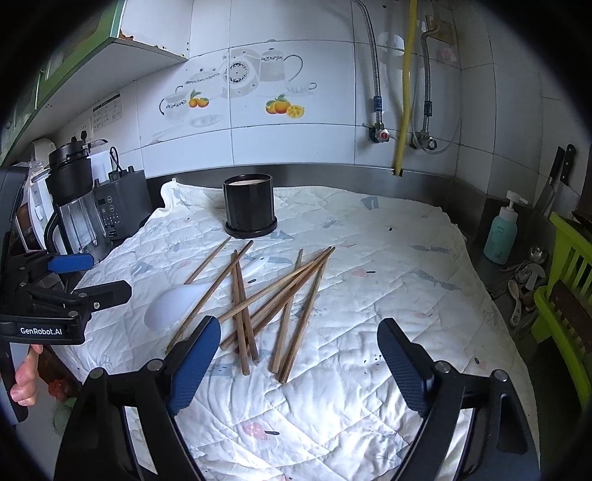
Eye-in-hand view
Q1. What distance separates the holder near 250,207 from the camera, in m? Just the number.
A1. 0.416

Q2. Is the spot at pixel 280,176 more than 0.3 meters from where the picture was taken? Write 1 for yes and 0 for no.
A2. 1

Q3. Could you estimate how far the spot at pixel 146,147 is from the camera, in m? Just the number.
A3. 0.539

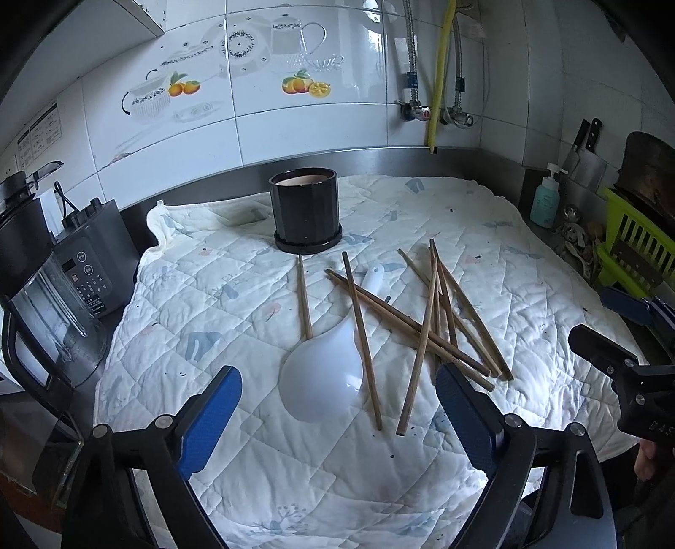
Q4. What distance separates the scattered brown wooden chopsticks near 436,320 from the camera, in m? Just the number.
A4. 0.262

Q5. Is the black ribbed cylindrical holder near 306,216 more than 0.8 meters from where the picture was taken? Write 1 for yes and 0 for no.
A5. 0

Q6. Could you estimate how far the white quilted cloth near 203,321 is from the camera, in m? Just the number.
A6. 0.285

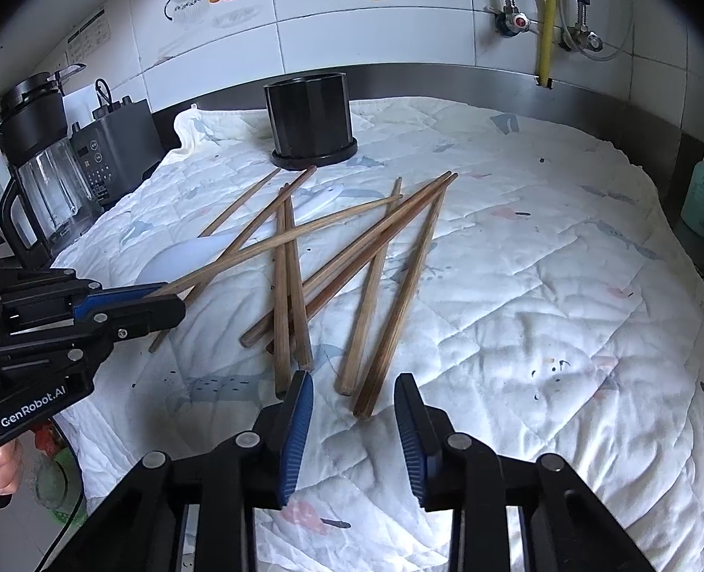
Q7. What distance separates the quilted cloth near 555,301 from the camera, in m? Just the number.
A7. 0.161

Q8. Is the spot at pixel 383,322 more than 0.4 meters from where the picture was taken? Write 1 for yes and 0 for no.
A8. 0

Q9. Could you estimate how far the spot at pixel 360,237 is from the camera, in m? Just the number.
A9. 0.217

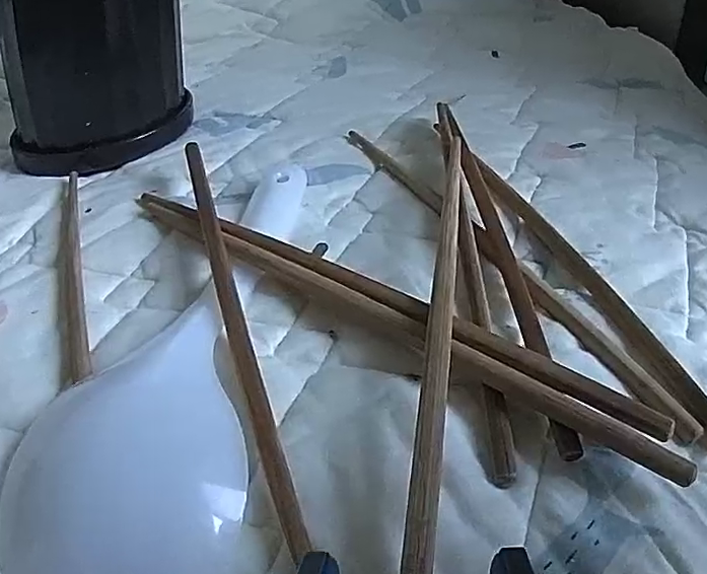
Q10. What distance separates the spot at pixel 439,210 from the camera, in m? Just the number.
A10. 0.268

Q11. Is the black holder near 95,55 more than 0.7 meters from where the picture was taken? Write 1 for yes and 0 for no.
A11. 0

Q12. Could you estimate how far the white spoon near 128,503 is from the camera, in m? Just the number.
A12. 0.151

